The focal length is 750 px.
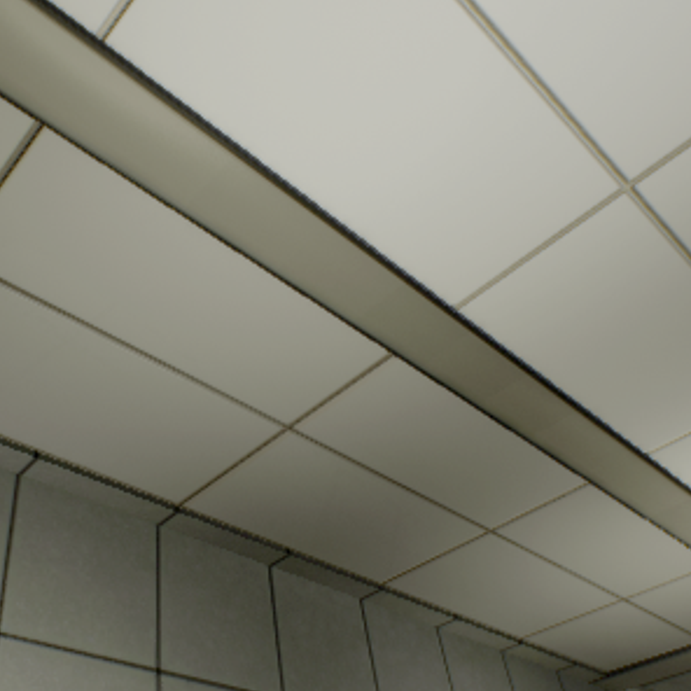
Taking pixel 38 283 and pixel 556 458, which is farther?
pixel 556 458

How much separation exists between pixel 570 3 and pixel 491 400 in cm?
99

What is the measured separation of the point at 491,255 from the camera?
1.76 meters

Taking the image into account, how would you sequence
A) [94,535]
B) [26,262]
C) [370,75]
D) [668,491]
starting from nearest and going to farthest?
[370,75]
[26,262]
[94,535]
[668,491]

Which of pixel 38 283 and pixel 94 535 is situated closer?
pixel 38 283

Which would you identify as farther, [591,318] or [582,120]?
[591,318]

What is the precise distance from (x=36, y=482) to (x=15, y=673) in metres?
0.56

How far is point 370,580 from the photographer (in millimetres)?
2867

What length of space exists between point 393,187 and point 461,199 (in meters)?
0.15

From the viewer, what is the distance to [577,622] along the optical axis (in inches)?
136

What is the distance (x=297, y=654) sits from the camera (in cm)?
247

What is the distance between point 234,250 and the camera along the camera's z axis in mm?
1553

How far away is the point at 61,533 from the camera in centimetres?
201

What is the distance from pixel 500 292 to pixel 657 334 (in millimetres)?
481

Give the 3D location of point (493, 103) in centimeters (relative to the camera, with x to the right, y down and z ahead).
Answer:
(26, -43, 149)

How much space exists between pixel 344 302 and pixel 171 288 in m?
0.39

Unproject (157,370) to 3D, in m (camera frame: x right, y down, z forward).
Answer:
(-0.48, 0.07, 1.83)

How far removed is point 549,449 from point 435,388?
453 mm

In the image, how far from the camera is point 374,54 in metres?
1.37

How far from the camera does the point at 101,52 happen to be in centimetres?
121

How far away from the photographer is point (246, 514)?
2390mm

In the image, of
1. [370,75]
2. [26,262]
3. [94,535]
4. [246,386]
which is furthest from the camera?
[94,535]

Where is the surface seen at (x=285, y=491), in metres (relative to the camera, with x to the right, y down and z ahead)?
(-0.20, 0.47, 2.32)
